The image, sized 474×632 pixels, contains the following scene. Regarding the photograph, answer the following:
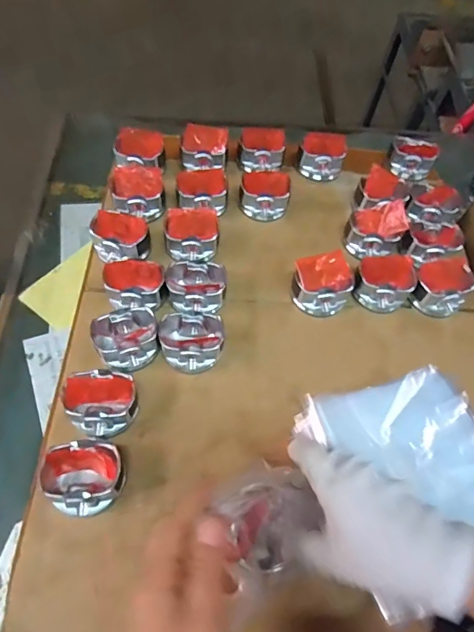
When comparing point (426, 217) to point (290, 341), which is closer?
point (290, 341)

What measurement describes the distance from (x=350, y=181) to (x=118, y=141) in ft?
1.135

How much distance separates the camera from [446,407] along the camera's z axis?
0.490 m

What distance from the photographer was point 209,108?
6.894ft

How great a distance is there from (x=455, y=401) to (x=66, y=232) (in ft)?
1.874

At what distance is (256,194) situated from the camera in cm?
60.8

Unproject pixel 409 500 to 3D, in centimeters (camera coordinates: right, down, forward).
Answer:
(12.2, 13.0, 31.3)

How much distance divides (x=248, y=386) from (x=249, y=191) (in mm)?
277

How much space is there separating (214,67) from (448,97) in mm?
1292

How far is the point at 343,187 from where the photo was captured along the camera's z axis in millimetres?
672

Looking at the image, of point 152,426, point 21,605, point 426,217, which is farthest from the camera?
point 426,217

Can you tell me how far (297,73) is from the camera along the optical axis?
5.760ft

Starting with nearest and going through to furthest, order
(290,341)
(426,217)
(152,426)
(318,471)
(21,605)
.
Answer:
(318,471) < (21,605) < (152,426) < (290,341) < (426,217)

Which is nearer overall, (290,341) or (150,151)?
(290,341)

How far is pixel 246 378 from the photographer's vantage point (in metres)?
0.507

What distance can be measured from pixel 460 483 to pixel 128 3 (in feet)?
7.438

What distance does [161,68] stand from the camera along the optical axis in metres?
2.072

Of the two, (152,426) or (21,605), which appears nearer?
(21,605)

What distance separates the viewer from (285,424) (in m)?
0.474

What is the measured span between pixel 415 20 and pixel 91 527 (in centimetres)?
137.9

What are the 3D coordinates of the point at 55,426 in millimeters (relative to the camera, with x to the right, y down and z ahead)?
(-189, 115, 462)

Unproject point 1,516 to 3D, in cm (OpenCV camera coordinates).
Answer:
(-24.5, 20.8, 46.0)

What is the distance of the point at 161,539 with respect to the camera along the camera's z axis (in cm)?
28.9
